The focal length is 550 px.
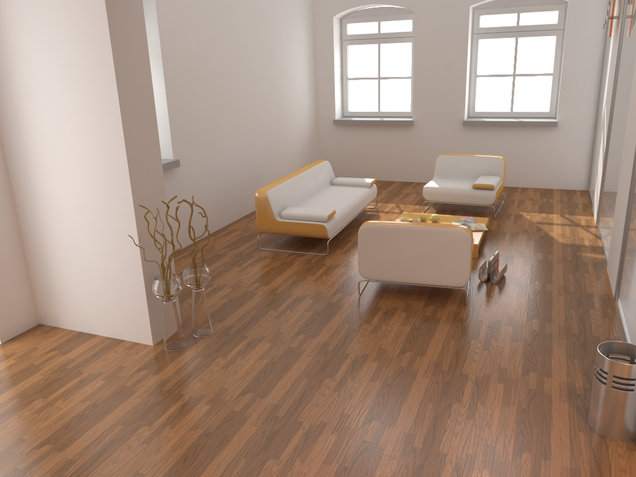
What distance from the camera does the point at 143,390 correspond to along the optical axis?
346 centimetres

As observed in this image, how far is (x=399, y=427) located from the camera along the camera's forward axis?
3029mm

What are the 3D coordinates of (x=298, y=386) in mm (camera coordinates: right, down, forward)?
(-122, 926, 3444)

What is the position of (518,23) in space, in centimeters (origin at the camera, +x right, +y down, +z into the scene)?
(295, -315, 808)

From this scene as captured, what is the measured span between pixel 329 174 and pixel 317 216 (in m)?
1.82

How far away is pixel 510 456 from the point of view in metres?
2.78

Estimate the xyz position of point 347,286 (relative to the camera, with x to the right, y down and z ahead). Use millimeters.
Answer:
(265, 427, 4955)

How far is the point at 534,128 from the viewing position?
8099 millimetres

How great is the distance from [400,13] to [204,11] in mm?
3739

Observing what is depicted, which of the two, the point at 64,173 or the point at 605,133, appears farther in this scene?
the point at 605,133

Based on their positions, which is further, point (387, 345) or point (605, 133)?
point (605, 133)

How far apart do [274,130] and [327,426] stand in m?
5.59

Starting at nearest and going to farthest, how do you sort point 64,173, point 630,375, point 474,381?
point 630,375, point 474,381, point 64,173

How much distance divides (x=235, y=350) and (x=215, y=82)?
3699 millimetres

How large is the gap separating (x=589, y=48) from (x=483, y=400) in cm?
622

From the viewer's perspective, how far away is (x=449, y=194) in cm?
698

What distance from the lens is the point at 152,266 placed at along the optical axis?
12.9ft

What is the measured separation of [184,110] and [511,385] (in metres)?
4.32

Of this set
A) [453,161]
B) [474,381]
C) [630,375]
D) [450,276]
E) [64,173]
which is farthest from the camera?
[453,161]

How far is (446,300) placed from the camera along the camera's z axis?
4594 mm

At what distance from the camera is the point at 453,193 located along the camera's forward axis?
6957 mm

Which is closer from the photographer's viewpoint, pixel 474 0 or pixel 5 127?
pixel 5 127

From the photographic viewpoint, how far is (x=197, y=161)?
626 cm
